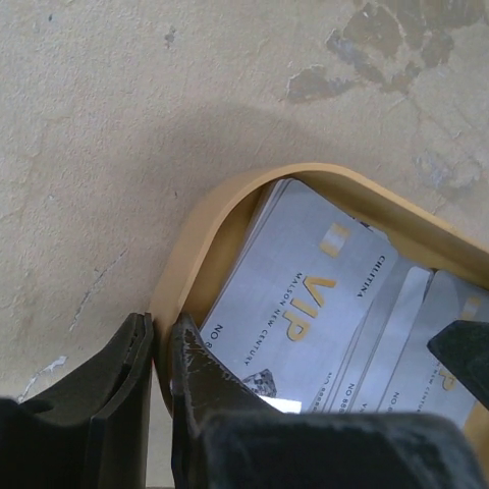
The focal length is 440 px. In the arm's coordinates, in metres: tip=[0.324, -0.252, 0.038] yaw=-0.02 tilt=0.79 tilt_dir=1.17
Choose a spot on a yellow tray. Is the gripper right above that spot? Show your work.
Yellow tray: pixel (426, 238)
Spot straight below the gripper: (144, 307)
Offset right in the image ~ 0.109 m
Offset up in the image ~ 0.026 m
Image right, in the arm's axes = (cos(yaw), sin(yaw)) = (cos(-0.02), sin(-0.02)) = (1.000, -0.020)
Image up, in the arm's axes = (-sin(yaw), cos(yaw)) = (0.020, 1.000)
Move = offset right * image right + offset up * image up = 0.109 * (1.000, -0.020) + 0.026 * (0.020, 1.000) = (0.110, 0.024) m
Target = tip + move = (0.324, -0.252) + (0.110, 0.024) = (0.434, -0.228) m
Length of the move = sqrt(0.110**2 + 0.024**2) = 0.113 m
Lined up (within 0.02 m)? 0.113 >= 0.02, so no
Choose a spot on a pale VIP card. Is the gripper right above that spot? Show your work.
Pale VIP card: pixel (288, 311)
Spot straight below the gripper: (144, 307)
Offset right in the image ~ 0.048 m
Offset up in the image ~ 0.001 m
Image right, in the arm's axes = (cos(yaw), sin(yaw)) = (cos(-0.02), sin(-0.02)) = (1.000, -0.020)
Image up, in the arm's axes = (-sin(yaw), cos(yaw)) = (0.020, 1.000)
Move = offset right * image right + offset up * image up = 0.048 * (1.000, -0.020) + 0.001 * (0.020, 1.000) = (0.048, 0.000) m
Target = tip + move = (0.324, -0.252) + (0.048, 0.000) = (0.372, -0.252) m
Length of the move = sqrt(0.048**2 + 0.000**2) = 0.048 m
Lined up (within 0.02 m)? 0.048 >= 0.02, so no
